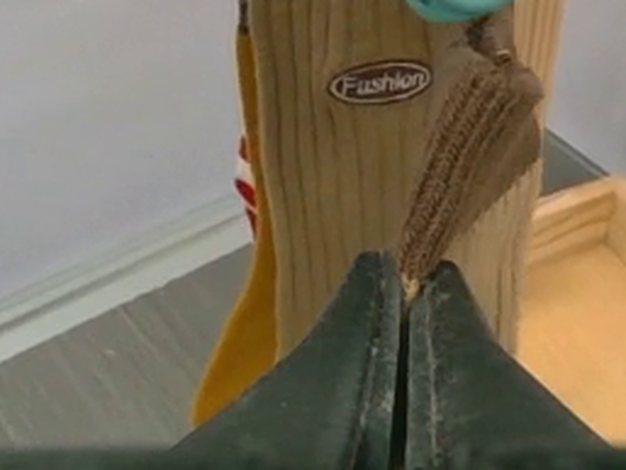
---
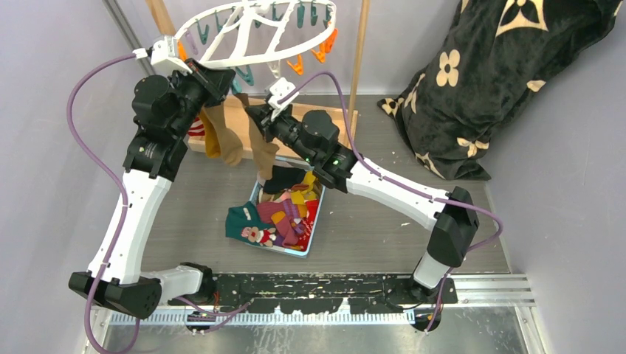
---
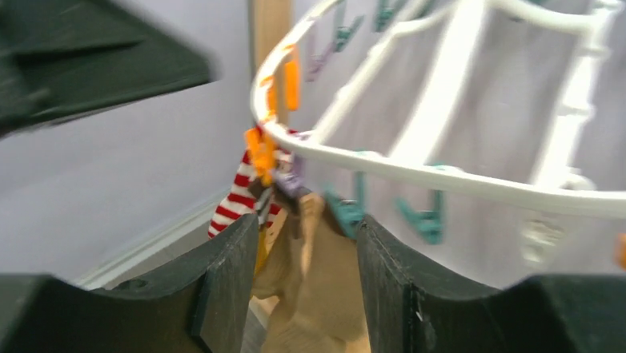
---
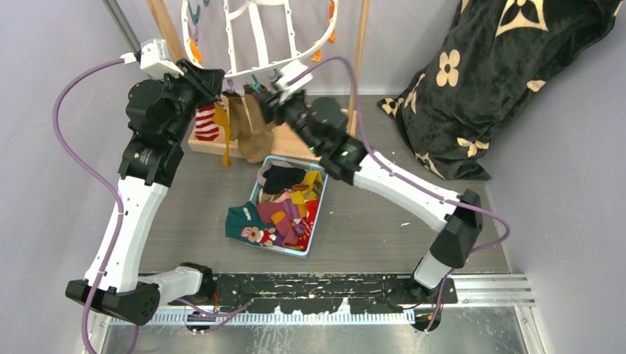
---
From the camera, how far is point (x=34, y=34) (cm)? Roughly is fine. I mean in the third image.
About 12 cm
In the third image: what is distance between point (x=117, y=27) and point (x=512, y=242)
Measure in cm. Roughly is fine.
About 60 cm
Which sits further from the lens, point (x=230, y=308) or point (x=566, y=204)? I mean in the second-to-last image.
Point (x=566, y=204)
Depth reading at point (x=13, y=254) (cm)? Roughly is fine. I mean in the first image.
About 73 cm
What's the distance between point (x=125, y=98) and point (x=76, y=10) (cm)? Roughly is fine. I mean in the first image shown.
About 8 cm
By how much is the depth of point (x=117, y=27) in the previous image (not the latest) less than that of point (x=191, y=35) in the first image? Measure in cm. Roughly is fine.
57 cm
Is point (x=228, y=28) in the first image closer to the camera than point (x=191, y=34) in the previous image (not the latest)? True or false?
False
